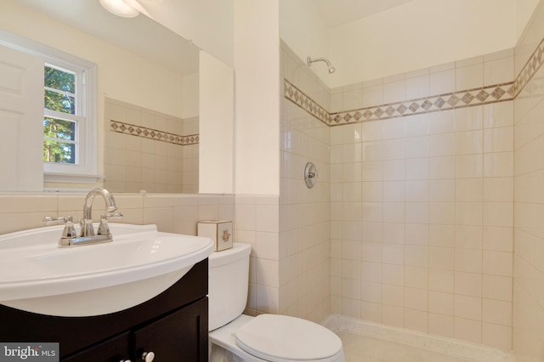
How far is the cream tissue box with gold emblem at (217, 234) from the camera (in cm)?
145.1
